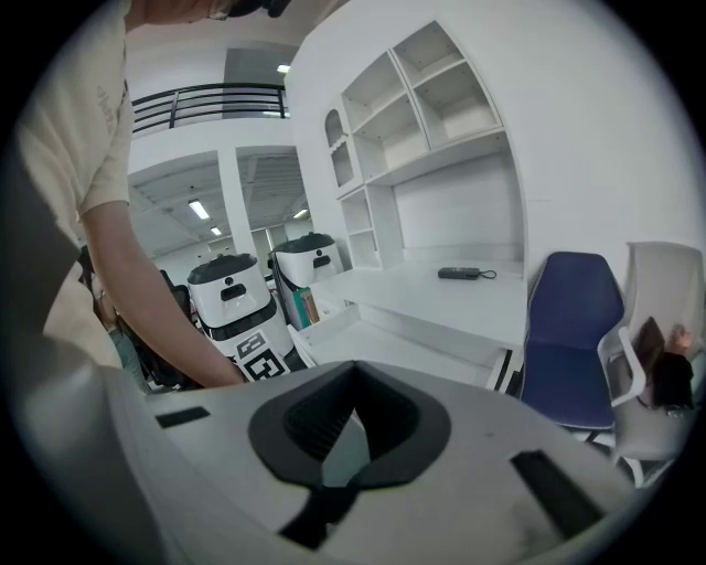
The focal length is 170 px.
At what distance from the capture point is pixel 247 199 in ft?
11.183

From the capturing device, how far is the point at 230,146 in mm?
1406

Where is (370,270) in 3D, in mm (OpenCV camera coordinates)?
(108, -37, 1074)

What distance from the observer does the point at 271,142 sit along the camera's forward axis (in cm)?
169.1

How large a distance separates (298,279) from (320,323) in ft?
2.581

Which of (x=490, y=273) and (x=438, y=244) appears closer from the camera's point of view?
(x=490, y=273)

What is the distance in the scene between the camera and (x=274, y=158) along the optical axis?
2259mm

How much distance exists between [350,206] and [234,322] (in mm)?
1146

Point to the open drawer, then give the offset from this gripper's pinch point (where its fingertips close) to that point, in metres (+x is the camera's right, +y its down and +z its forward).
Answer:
(331, 329), offset (-0.083, 0.164, 0.553)

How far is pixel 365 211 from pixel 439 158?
0.705 meters

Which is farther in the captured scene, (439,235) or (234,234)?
(234,234)

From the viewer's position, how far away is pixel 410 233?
104.1 cm

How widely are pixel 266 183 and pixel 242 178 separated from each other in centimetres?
64.4

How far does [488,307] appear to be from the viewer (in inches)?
14.83

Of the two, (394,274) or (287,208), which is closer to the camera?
(394,274)

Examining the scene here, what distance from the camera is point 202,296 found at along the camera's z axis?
844 mm

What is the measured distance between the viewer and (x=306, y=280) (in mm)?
1339

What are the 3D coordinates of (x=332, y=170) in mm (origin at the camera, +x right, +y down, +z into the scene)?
(-145, -738, 1035)
